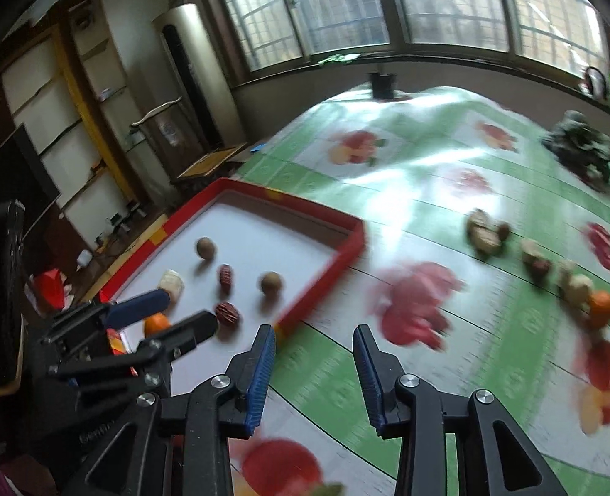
The camera's distance to the red-rimmed white tray at [341, 255] comes out to 21.4 cm.
The depth of the spot at pixel [421, 112] is 39.4 cm.
From the lens, the spot at pixel [157, 366] is about 9.3 cm away.
Measured from the camera, the spot at pixel [246, 263] is 27.0 cm away.
The depth of the spot at pixel [376, 165] is 35.6 cm.
The direct distance between the spot at pixel [157, 366] and the red-rimmed white tray at [341, 255] works out to 16.3 cm.
Between the spot at pixel [331, 453] and the spot at pixel [463, 234], the object deeper in the scene is the spot at pixel [463, 234].
The estimated distance from the spot at pixel [246, 263] to the spot at pixel [376, 165] is 23.3 cm.
